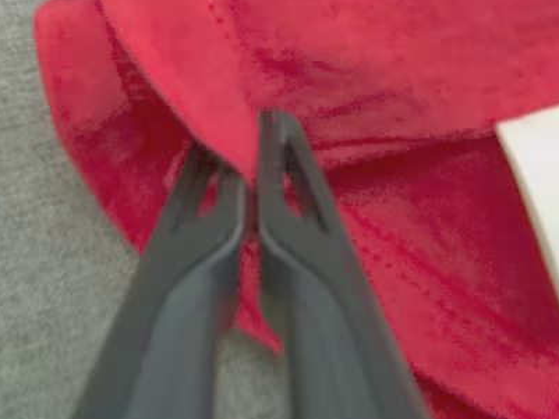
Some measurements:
Depth reading at point column 59, row 301?
From where the picture was taken, point column 59, row 301 is about 4.4 inches away.
From the camera, how far is point column 446, row 276?
Looking through the camera, point column 446, row 276 is about 4.7 inches away.
distance camera point column 215, row 245
The camera sees point column 215, row 245 at a depth of 3.1 inches.
What distance separates point column 188, row 293 from the camera?
Seen from the camera, point column 188, row 293 lies at a depth of 2.9 inches.
distance from point column 460, row 139 to point column 483, row 306?
From point column 460, row 139 to point column 483, row 306 it is 1.1 inches.
How far does point column 460, row 139 lie from the point of view of this shot?
Seen from the camera, point column 460, row 139 lies at a depth of 4.4 inches.
